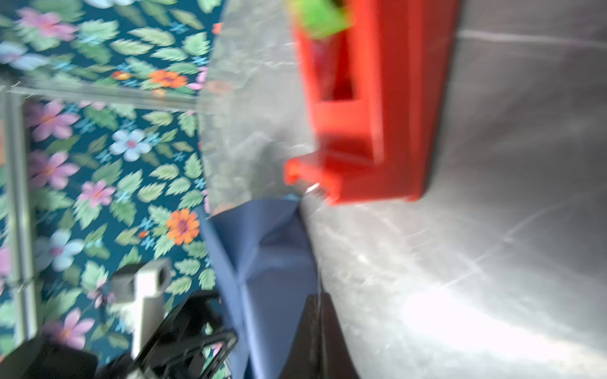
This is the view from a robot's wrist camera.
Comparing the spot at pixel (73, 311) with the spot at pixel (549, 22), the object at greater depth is the spot at pixel (73, 311).
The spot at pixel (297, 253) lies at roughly 21.3 cm from the camera.
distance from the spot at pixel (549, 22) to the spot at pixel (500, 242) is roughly 8.9 cm
